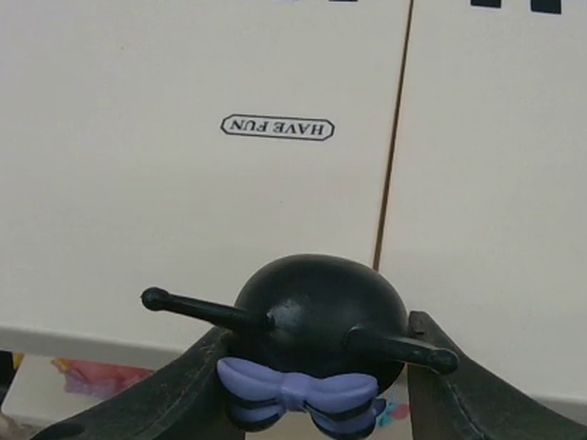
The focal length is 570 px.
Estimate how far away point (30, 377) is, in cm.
36.6
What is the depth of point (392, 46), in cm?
22.0
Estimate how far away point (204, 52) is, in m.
0.223
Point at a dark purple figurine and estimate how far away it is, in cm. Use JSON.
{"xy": [317, 324], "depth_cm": 11.6}
